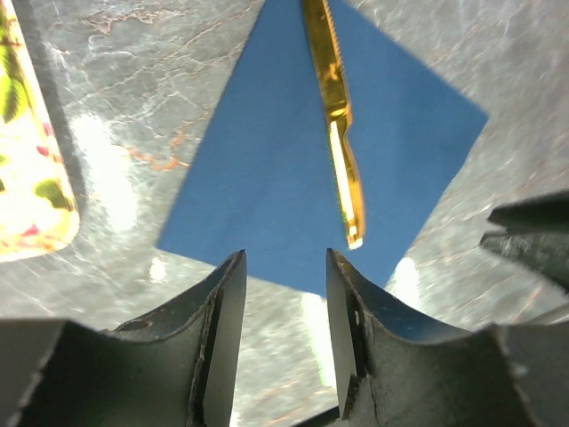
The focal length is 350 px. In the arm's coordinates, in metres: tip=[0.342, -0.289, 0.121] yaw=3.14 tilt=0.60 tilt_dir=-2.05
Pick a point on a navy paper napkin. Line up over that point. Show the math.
Navy paper napkin: at (258, 193)
Going straight down, the gripper lands at: (241, 189)
Offset right in the picture ≈ 0.012 m
Offset up in the picture ≈ -0.003 m
Picture right, in the arm's axes = (cos(yaw), sin(yaw)) = (cos(3.14), sin(3.14)) = (-1.000, 0.002)
Picture up, in the arm's axes = (-sin(yaw), cos(yaw)) = (-0.002, -1.000)
Move = offset right × picture right + offset up × picture up = 0.012 × (-1.000, 0.002) + (-0.003) × (-0.002, -1.000) = (-0.012, 0.003) m
Target = tip + move = (0.342, -0.289) + (-0.012, 0.003) = (0.330, -0.286) m
Length of the move = √((-0.012)² + 0.003²) = 0.012 m
Lined up before the move (within 0.02 m)? 0.012 < 0.02, so yes
